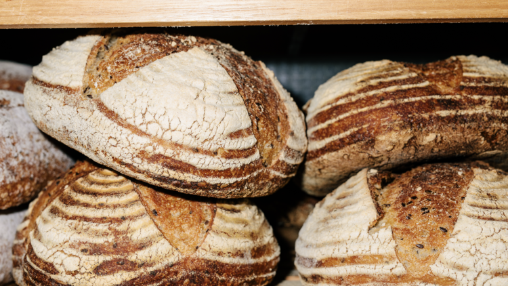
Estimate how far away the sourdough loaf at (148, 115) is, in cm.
59.3
